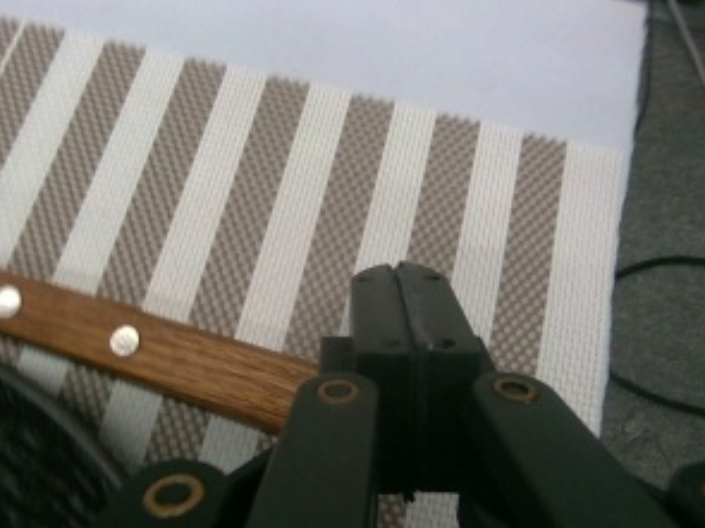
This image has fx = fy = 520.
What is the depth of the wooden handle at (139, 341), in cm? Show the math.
Real size ≈ 1.3 cm
Edge pixels: (128, 377), (148, 316)
Apparent size = √((148 - 128)² + (377 - 316)²) = 64 px
Distance = focal length · real size / apparent size = 520 · 1.3 / 64 = 10.6 cm
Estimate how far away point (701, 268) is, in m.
0.80
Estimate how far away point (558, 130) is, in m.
0.13
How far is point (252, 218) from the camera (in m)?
0.12
